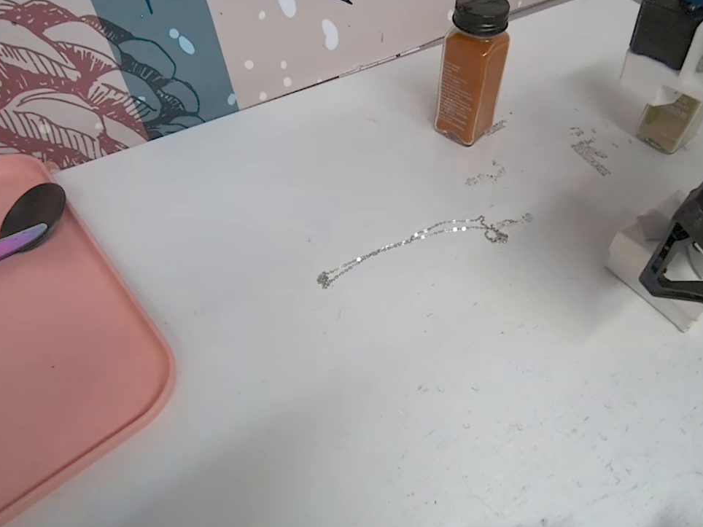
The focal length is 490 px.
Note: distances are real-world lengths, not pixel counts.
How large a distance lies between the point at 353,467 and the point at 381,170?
23.9 centimetres

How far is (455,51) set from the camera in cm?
39.3

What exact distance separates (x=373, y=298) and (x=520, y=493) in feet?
0.489

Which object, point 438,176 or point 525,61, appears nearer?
point 438,176

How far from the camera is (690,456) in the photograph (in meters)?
0.259

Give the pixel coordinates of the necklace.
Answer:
(421, 240)

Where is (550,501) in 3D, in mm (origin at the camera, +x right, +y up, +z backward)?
(109, -121, -249)

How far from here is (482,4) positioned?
1.238ft

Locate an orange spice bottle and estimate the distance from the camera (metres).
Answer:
(470,74), 0.395 metres

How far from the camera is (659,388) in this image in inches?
11.25

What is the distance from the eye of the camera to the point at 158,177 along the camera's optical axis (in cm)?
42.2

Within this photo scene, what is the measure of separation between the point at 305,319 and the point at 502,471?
5.98 inches

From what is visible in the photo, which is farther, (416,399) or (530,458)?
(416,399)

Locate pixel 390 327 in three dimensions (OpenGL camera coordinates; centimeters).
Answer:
(2.8, -4.0, -32.4)

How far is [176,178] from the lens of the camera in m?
0.421

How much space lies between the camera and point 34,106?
42.6cm

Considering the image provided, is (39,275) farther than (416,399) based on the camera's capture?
Yes

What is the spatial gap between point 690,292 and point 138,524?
31.6cm

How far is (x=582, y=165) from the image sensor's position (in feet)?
1.386
